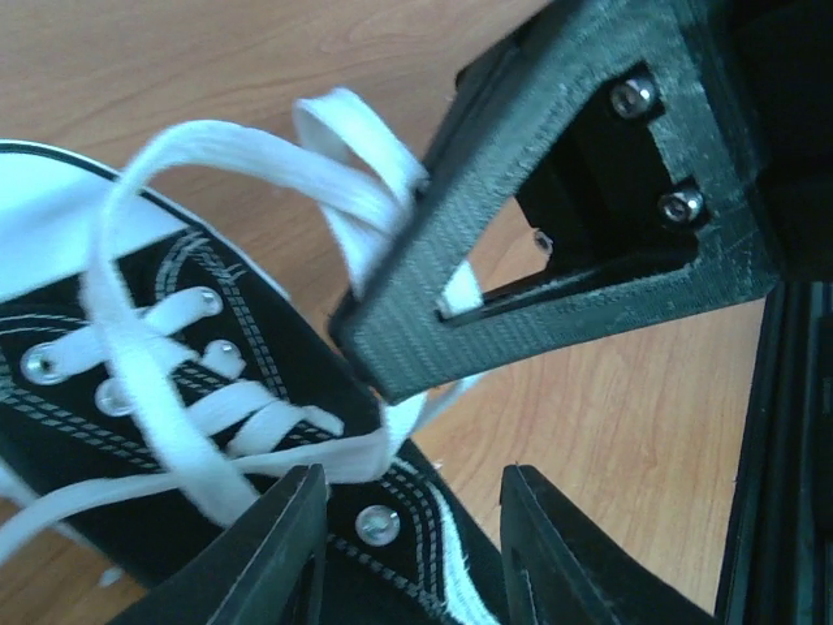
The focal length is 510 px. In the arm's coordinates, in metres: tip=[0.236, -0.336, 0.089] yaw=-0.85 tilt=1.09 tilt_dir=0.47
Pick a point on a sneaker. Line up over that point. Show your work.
Sneaker: at (169, 384)
Where the gripper would land: (362, 527)
Offset right in the image ≈ -0.048 m
Offset up in the image ≈ 0.025 m
Image right, in the arm's axes = (cos(yaw), sin(yaw)) = (cos(-0.85), sin(-0.85)) = (0.660, -0.751)
Image up, in the arm's axes = (-sin(yaw), cos(yaw)) = (0.751, 0.660)
Move = offset right * image right + offset up * image up = -0.048 * (0.660, -0.751) + 0.025 * (0.751, 0.660) = (-0.013, 0.053) m
New position = tip + move = (0.236, -0.336) + (-0.013, 0.053) = (0.223, -0.283) m
Length of the move = sqrt((-0.013)^2 + 0.053^2) = 0.055 m
Lined up before the move (within 0.02 m)? 0.055 >= 0.02, so no
